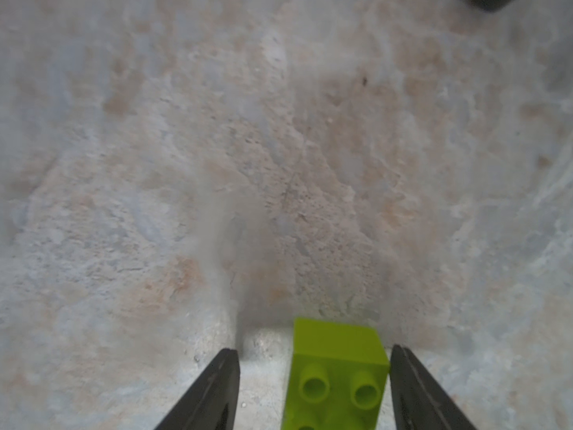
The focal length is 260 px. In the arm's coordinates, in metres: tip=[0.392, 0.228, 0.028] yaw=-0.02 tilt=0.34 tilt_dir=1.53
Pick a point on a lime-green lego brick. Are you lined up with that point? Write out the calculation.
Lime-green lego brick: pixel (341, 363)
Spot straight below the gripper: (314, 358)
Error right in the picture ~ 0.008 m
Error up in the picture ~ 0.006 m
Picture right, in the arm's axes = (cos(yaw), sin(yaw)) = (cos(-0.02), sin(-0.02)) = (1.000, -0.020)
Picture up, in the arm's axes = (-sin(yaw), cos(yaw)) = (0.020, 1.000)
Move = error right * picture right + error up * picture up = 0.008 * (1.000, -0.020) + 0.006 * (0.020, 1.000) = (0.008, 0.006) m
Target = tip + move = (0.392, 0.228) + (0.008, 0.006) = (0.400, 0.234) m
Distance to move = sqrt(0.008**2 + 0.006**2) = 0.010 m
Lined up (within 0.02 m)? 0.010 < 0.02, so yes
